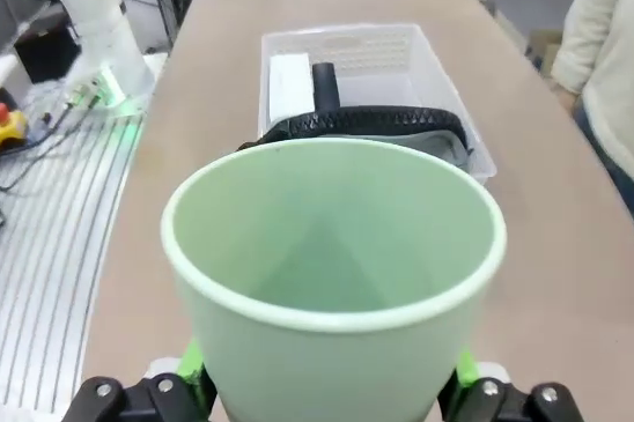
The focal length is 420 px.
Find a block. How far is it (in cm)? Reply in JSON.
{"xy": [288, 82], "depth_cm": 45.2}
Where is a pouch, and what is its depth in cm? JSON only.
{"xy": [362, 125], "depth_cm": 36.0}
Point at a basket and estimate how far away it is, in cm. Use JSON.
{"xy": [472, 137], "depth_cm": 37.8}
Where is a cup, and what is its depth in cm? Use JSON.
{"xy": [331, 284], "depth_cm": 14.4}
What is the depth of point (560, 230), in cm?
38.3
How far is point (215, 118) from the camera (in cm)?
54.1
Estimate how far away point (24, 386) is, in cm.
44.2
